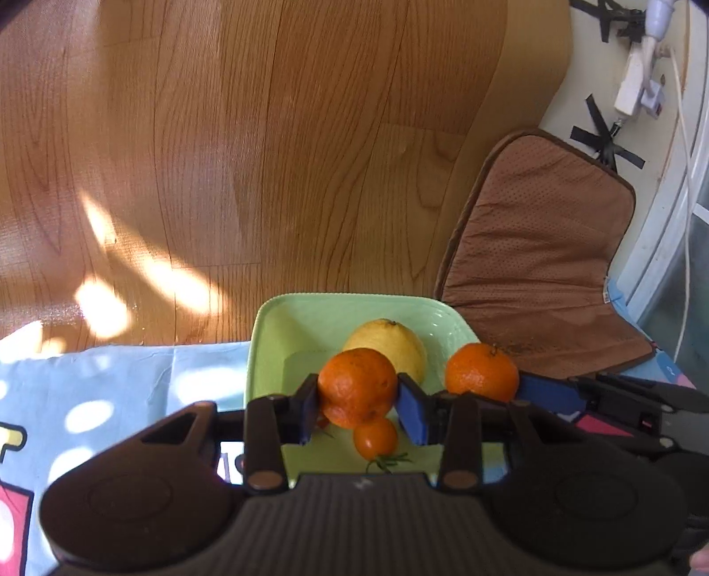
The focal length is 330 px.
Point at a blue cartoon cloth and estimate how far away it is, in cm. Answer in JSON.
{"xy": [111, 390], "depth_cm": 20.1}
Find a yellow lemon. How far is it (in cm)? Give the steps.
Position in the image: (395, 341)
Edges: (354, 330), (426, 360)
Size in the image = √((426 - 354)² + (360 - 330)²) = 78 px
Actual size ≈ 5.7 cm
Depth = focal length × actual size / size in the image = 330 × 5.7 / 78 = 24.1 cm
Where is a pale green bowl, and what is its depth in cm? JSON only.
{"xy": [337, 296], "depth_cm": 27.9}
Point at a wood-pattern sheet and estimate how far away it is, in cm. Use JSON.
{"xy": [266, 155], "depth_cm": 23.0}
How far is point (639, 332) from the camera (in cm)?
39.8
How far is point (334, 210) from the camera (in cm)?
28.8
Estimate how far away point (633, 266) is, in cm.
49.6
